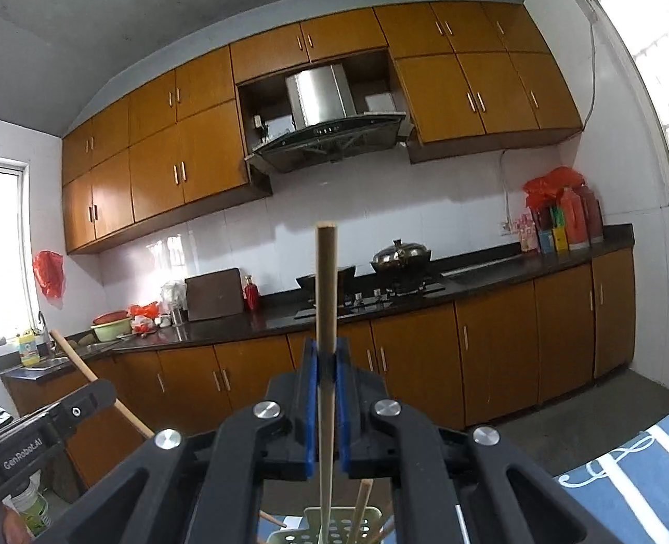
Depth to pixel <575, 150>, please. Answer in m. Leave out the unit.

1.53

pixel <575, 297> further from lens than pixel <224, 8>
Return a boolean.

false

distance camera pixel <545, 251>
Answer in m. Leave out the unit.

1.63

